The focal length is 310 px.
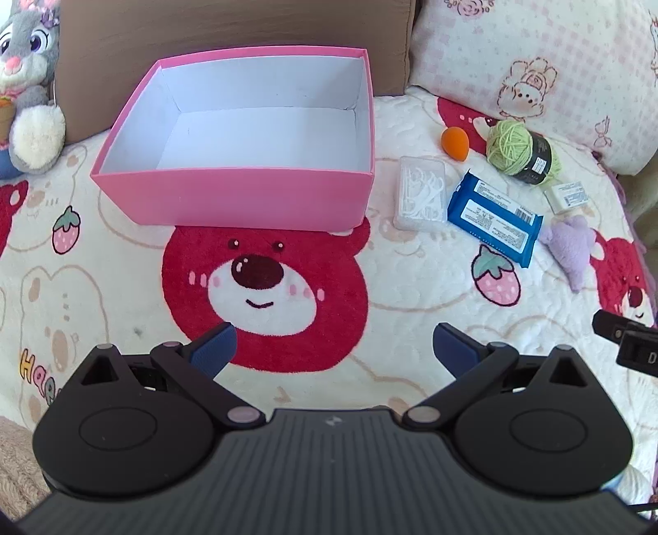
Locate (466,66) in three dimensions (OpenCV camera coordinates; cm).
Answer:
(20.6, -28.4, 37.1)

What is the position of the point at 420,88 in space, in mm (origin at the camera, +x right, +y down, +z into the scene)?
(150, -280, 453)

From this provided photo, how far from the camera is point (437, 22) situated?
333mm

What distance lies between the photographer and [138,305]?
0.287m

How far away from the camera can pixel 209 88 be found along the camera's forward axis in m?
0.365

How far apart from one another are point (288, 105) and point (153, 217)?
0.246m

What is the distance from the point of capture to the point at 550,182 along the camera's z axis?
1.275 feet

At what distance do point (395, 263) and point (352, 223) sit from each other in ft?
0.215

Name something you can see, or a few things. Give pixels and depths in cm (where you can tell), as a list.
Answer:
- bear-print blanket (411, 329): 29.7 cm
- pink checked pillow (534, 54): 32.1 cm
- grey bunny plush (29, 82)
- small white packet (569, 196): 36.2 cm
- blue wipes pack (493, 216): 34.0 cm
- orange sponge egg (454, 140): 37.7 cm

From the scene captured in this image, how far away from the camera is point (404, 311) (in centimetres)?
30.6

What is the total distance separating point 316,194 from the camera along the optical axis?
269mm

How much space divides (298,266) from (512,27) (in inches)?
17.91

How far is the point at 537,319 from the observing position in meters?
0.298

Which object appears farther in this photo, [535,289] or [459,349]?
[535,289]

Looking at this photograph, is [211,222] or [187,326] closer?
[187,326]

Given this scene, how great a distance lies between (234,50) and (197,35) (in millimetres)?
73

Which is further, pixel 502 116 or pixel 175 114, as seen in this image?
pixel 502 116

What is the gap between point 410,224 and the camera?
33.6 centimetres
